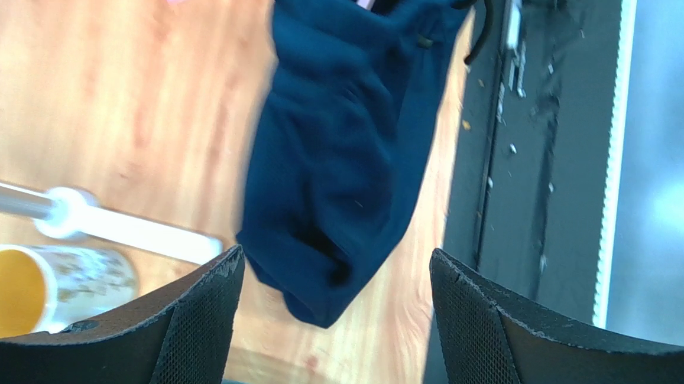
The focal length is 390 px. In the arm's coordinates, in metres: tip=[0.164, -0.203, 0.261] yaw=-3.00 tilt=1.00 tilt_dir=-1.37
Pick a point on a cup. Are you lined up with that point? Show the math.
Cup: at (32, 289)
Spot straight below the gripper: (361, 257)
Error right in the picture ≈ -0.315 m
Error up in the picture ≈ -0.034 m
Picture right, in the arm's axes = (cos(yaw), sin(yaw)) = (cos(-3.00), sin(-3.00)) = (-0.990, -0.141)
Picture up, in the arm's axes = (-sin(yaw), cos(yaw)) = (0.141, -0.990)
Move = error right × picture right + error up × picture up = -0.315 × (-0.990, -0.141) + (-0.034) × (0.141, -0.990) = (0.307, 0.078) m
Goal = tip + move = (0.164, -0.203) + (0.307, 0.078) = (0.471, -0.125) m
Distance to move = √(0.307² + 0.078²) = 0.317 m
Lined up (within 0.02 m)? 0.317 ≥ 0.02, so no
